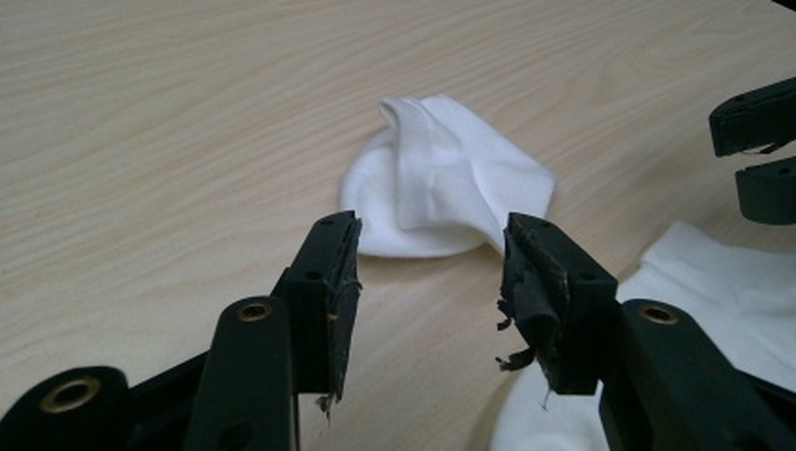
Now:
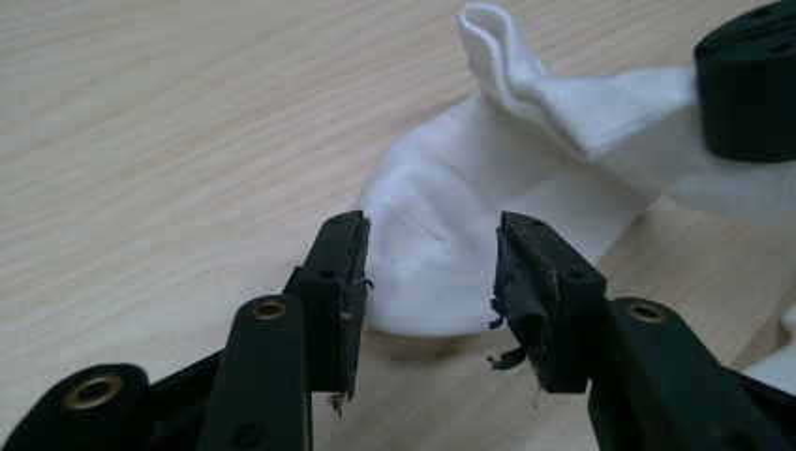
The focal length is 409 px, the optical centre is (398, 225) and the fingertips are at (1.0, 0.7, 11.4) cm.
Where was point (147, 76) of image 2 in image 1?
[169, 99]
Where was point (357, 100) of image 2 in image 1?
[335, 115]
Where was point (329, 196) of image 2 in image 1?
[315, 184]
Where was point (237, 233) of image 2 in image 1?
[247, 212]
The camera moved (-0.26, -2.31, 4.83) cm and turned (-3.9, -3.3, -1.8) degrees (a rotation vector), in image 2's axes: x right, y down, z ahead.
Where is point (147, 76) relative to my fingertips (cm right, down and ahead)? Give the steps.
Same point in image 1: (169, 99)
Lens distortion: small
Without the rotation = (169, 99) rotated by (3.9, 3.3, 1.8) degrees = (198, 65)
Disparity in x = 198 − 147 = 51 px
Pixels from centre = 198 − 398 = -200 px
Depth = (focal length × move right − pixels from centre × move ahead) / disparity = (409 × (-0.26) − (-200) × 4.83) / 51 = (-106.34 − (-966)) / 51 = 859.66 / 51 = 16.9 cm
Right of the camera ≈ -10.5 cm
Down from the camera ≈ -6.3 cm
Offset = (right, down, depth) − fingertips = (-10.5, -6.3, 16.9) − (1.0, 0.7, 11.4) = (-11.5, -7.0, 5.5) cm
Between the fingers? no
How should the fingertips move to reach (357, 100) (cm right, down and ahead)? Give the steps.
Same point in image 1: (335, 115)
Lens distortion: small
Without the rotation = (335, 115) rotated by (3.9, 3.3, 1.8) degrees = (362, 84)
Disparity in y = 84 − 100 = -16 px
Pixels from centre = 84 − 225 = -141 px
Depth = (focal length × move down − pixels from centre × move ahead) / disparity = (409 × (-2.31) − (-141) × 4.83) / (-16) = (-944.79 − (-681.03)) / (-16) = -263.76 / (-16) = 16.5 cm
Right of the camera = (x − centre x) × depth / focal length = (357 − 398) × 16.5 / 409 = -1.7 cm
Down from the camera = (y − centre y) × depth / focal length = (100 − 225) × 16.5 / 409 = -5.0 cm
Offset = (right, down, depth) − fingertips = (-1.7, -5.0, 16.5) − (1.0, 0.7, 11.4) = (-2.7, -5.7, 5.1) cm
Between the fingers? no
